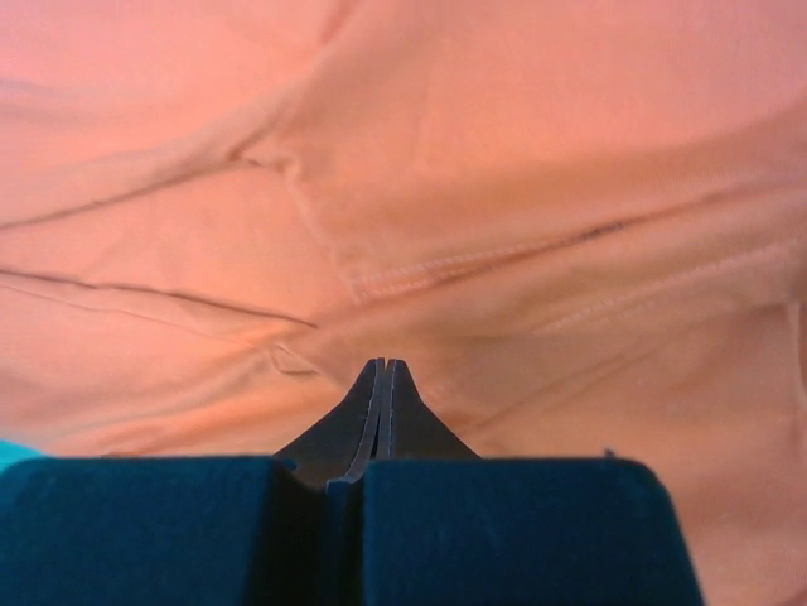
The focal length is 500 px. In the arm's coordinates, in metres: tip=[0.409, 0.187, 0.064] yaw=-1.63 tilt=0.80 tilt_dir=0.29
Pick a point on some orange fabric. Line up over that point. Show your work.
Orange fabric: at (539, 202)
Going straight down, the gripper lands at: (432, 341)
Gap right in the image: about 0.039 m
Gap up in the image: about 0.051 m
Image right, in the arm's axes = (cos(yaw), sin(yaw)) = (cos(-1.63), sin(-1.63)) = (-0.059, -0.998)
Image up, in the arm's axes = (-sin(yaw), cos(yaw)) = (0.998, -0.059)
Move = gap right * image right + gap up * image up = 0.039 * (-0.059, -0.998) + 0.051 * (0.998, -0.059) = (0.049, -0.042) m
Goal = tip + move = (0.409, 0.187) + (0.049, -0.042) = (0.458, 0.145) m
Length of the move = sqrt(0.049^2 + (-0.042)^2) = 0.065 m
Lined up before moving (within 0.02 m)? 0.065 >= 0.02, so no
